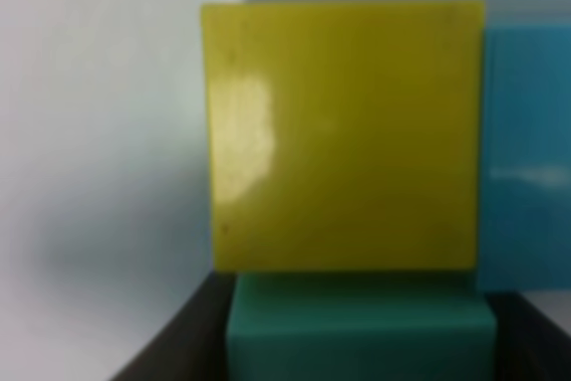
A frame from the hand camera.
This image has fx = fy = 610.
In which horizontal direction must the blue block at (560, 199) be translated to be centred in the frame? left
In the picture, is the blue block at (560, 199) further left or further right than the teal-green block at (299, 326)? right
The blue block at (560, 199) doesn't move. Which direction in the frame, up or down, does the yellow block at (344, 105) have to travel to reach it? down
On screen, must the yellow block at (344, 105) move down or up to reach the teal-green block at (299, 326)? down
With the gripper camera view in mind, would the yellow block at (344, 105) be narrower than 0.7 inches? No
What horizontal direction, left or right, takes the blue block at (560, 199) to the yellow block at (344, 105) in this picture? left
